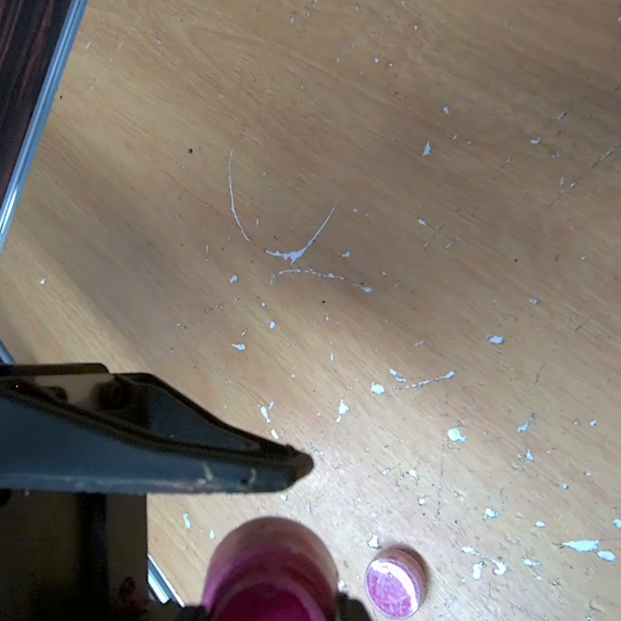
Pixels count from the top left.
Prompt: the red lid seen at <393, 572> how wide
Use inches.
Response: 1.4 inches

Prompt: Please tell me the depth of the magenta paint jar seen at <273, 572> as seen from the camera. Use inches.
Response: 3.4 inches

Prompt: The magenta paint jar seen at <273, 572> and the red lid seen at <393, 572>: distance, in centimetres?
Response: 22.3 centimetres

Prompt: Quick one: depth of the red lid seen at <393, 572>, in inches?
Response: 11.0 inches

